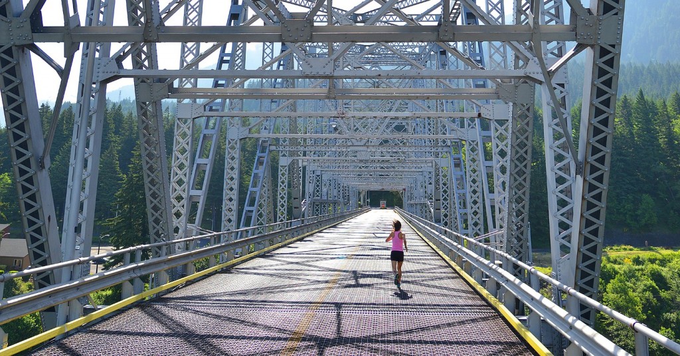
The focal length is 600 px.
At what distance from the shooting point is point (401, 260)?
1439 cm

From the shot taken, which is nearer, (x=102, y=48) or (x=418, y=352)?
(x=418, y=352)

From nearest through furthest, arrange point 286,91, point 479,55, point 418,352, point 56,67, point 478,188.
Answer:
point 418,352 → point 56,67 → point 286,91 → point 479,55 → point 478,188

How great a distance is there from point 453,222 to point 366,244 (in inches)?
455

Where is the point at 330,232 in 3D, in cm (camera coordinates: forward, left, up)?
(4122, 66, -371)

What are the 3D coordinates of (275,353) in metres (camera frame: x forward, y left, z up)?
(7.79, 0.83, -2.27)

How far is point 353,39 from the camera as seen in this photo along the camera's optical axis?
37.0 feet

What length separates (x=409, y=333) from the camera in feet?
30.1

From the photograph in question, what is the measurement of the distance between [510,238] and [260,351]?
10127 mm

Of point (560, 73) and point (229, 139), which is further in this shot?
point (229, 139)

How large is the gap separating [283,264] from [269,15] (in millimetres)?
9932

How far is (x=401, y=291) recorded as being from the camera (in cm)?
1359

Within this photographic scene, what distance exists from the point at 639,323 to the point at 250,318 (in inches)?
258

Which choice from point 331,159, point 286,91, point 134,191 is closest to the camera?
point 286,91

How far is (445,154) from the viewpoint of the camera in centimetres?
4544

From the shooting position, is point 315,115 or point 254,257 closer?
point 254,257

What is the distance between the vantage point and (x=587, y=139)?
32.9 ft

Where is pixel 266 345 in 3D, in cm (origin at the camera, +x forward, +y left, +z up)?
(824, 101, -229)

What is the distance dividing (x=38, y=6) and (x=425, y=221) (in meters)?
26.1

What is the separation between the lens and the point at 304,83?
221 feet

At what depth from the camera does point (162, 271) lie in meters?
13.0

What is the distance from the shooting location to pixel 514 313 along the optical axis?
34.4 ft

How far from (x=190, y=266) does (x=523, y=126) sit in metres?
9.22
